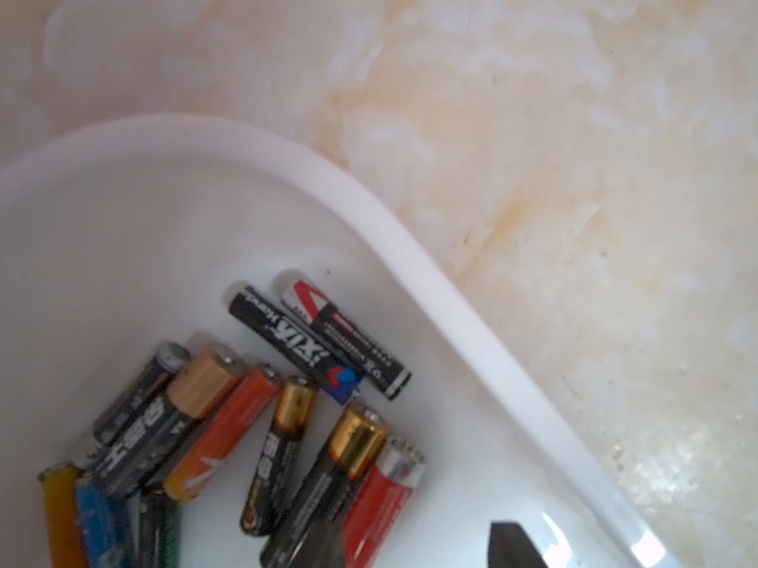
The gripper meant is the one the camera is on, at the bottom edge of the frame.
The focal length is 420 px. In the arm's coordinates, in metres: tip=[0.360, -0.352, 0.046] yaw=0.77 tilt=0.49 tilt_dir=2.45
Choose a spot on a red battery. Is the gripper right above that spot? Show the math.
Red battery: pixel (388, 488)
Where the gripper would land: (415, 498)
Offset right in the image ≈ -0.007 m
Offset up in the image ≈ 0.004 m
Image right, in the arm's axes = (cos(yaw), sin(yaw)) = (cos(0.77), sin(0.77)) = (0.718, 0.696)
Image up, in the arm's axes = (-sin(yaw), cos(yaw)) = (-0.696, 0.718)
Move = offset right · image right + offset up · image up = -0.007 · (0.718, 0.696) + 0.004 · (-0.696, 0.718) = (-0.008, -0.002) m
New position = tip + move = (0.360, -0.352) + (-0.008, -0.002) = (0.352, -0.354) m
Length of the move = √((-0.008)² + (-0.002)²) = 0.008 m
Lined up (within 0.02 m)? 0.008 < 0.02, so yes
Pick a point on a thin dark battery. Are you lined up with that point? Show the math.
Thin dark battery: pixel (251, 307)
Where the gripper would land: (415, 498)
Offset right in the image ≈ -0.045 m
Offset up in the image ≈ 0.051 m
Image right, in the arm's axes = (cos(yaw), sin(yaw)) = (cos(0.77), sin(0.77)) = (0.718, 0.696)
Image up, in the arm's axes = (-sin(yaw), cos(yaw)) = (-0.696, 0.718)
Move = offset right · image right + offset up · image up = -0.045 · (0.718, 0.696) + 0.051 · (-0.696, 0.718) = (-0.068, 0.005) m
New position = tip + move = (0.360, -0.352) + (-0.068, 0.005) = (0.292, -0.347) m
Length of the move = √((-0.068)² + 0.005²) = 0.068 m
Lined up (within 0.02 m)? 0.068 ≥ 0.02, so no
